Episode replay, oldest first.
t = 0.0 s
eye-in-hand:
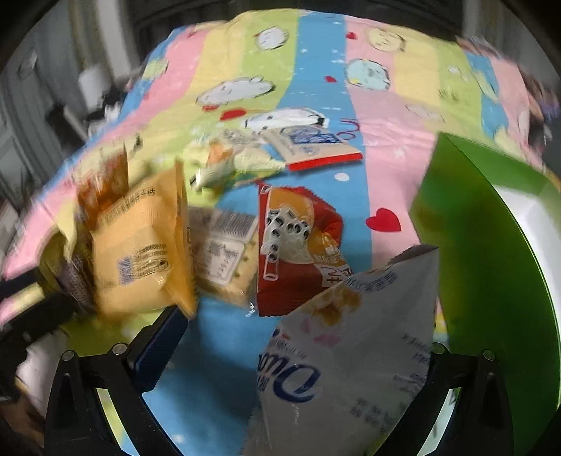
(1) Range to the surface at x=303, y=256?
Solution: 10.8 centimetres
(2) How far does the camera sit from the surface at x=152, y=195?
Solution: 9.9 centimetres
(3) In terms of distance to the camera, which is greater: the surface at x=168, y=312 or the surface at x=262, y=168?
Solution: the surface at x=262, y=168
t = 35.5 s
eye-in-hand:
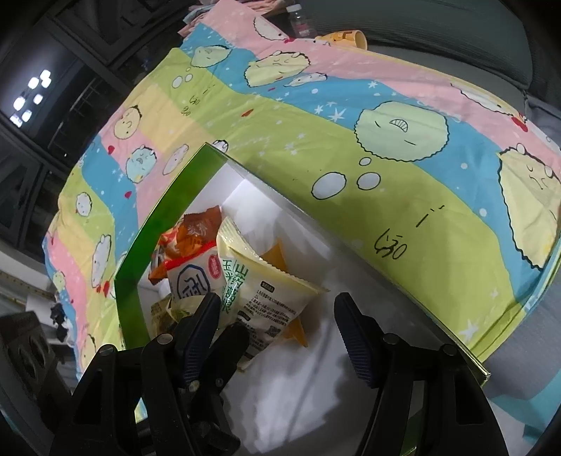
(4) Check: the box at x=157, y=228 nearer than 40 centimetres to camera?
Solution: yep
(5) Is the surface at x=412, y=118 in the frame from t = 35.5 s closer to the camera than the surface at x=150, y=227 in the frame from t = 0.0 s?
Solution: nope
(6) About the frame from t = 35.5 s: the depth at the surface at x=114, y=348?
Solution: 5.6 centimetres
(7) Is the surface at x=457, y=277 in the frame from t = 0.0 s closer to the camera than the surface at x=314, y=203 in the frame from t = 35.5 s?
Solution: yep
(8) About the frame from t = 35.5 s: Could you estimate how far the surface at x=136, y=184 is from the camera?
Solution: 49.4 centimetres
